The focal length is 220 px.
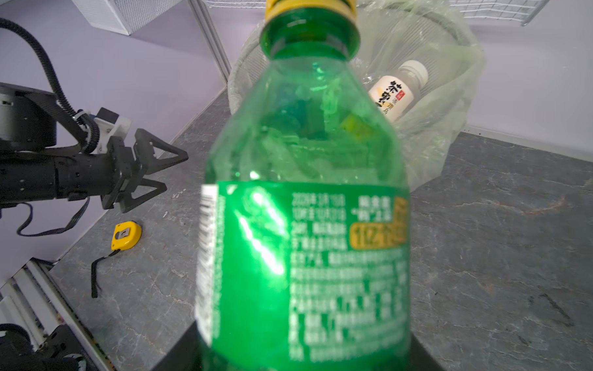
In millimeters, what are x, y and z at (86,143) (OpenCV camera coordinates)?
(-284, -54, 295)

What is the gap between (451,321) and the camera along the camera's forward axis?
1.114 ft

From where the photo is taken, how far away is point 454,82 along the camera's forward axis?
0.549 ft

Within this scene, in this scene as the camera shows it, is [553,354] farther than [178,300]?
No

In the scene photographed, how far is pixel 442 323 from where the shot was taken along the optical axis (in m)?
0.34

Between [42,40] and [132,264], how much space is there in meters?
0.46

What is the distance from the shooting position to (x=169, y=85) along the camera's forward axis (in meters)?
0.66

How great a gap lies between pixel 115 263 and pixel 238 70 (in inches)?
19.40

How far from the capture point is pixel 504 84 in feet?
1.43

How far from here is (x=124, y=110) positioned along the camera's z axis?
580mm

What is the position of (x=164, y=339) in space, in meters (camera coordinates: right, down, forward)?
(-0.232, 0.252, 0.401)

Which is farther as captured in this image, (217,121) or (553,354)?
(217,121)

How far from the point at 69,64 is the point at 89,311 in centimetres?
48.8

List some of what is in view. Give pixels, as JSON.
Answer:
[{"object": "bottle", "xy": [305, 224]}]

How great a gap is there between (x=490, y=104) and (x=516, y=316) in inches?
15.13

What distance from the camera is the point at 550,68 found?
385 mm

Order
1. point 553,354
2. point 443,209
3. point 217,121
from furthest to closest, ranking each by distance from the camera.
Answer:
point 217,121
point 443,209
point 553,354

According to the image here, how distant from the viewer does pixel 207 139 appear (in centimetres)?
64.6
